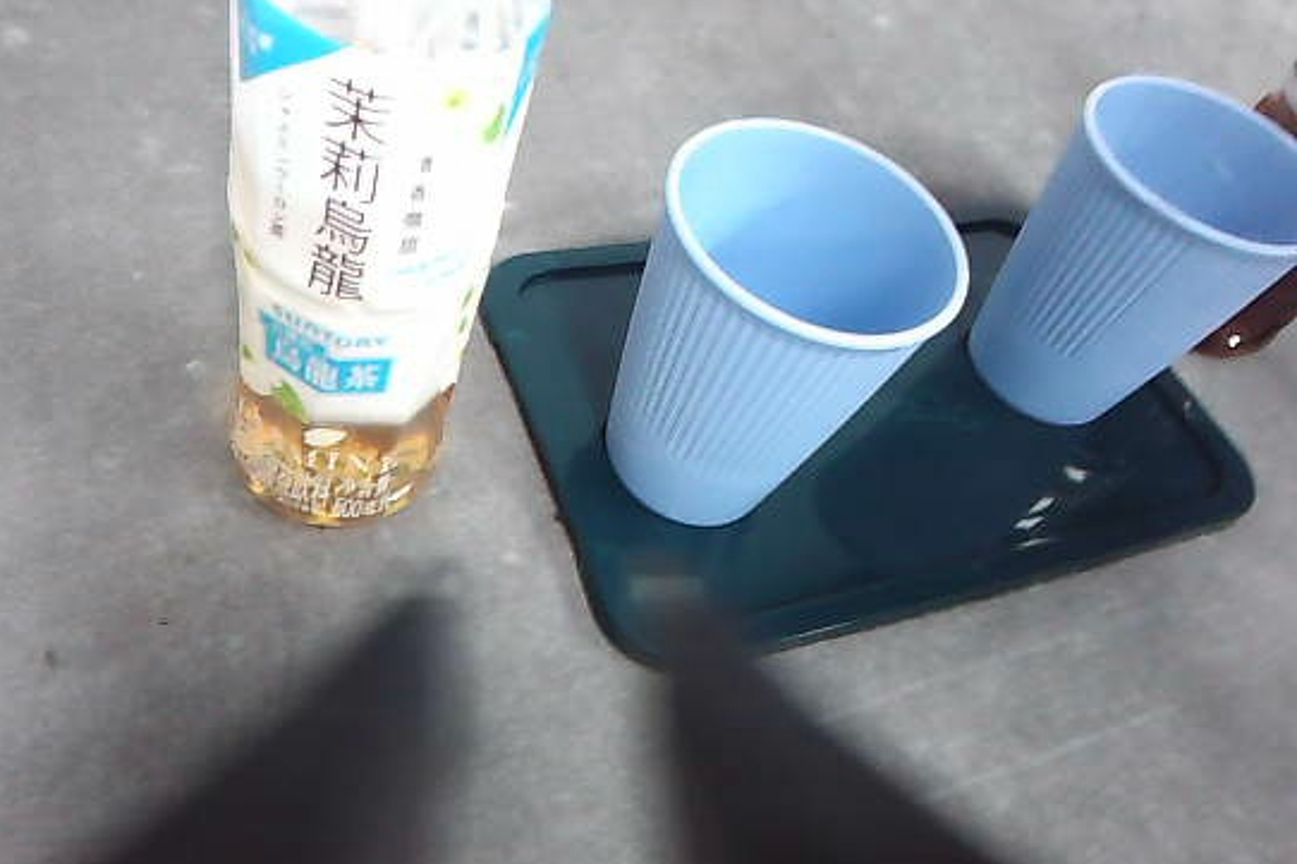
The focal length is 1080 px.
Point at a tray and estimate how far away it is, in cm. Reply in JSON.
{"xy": [915, 544], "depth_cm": 36.2}
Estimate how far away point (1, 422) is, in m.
0.32
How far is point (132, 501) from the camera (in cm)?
31.3
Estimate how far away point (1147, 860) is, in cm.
31.2
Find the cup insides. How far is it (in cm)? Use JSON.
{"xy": [819, 230], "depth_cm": 33.1}
